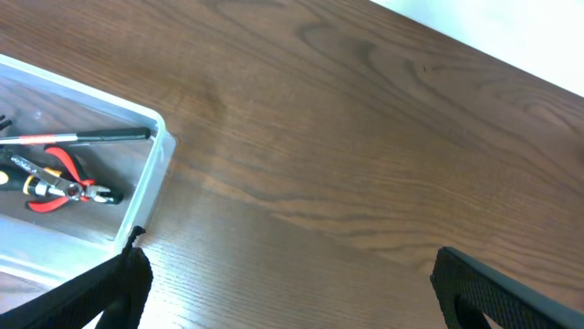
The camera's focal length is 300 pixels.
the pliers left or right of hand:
left
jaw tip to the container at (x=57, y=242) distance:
39.9 cm
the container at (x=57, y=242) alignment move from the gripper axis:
left by 28.9 cm, down by 17.0 cm
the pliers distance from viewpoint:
34.2 cm
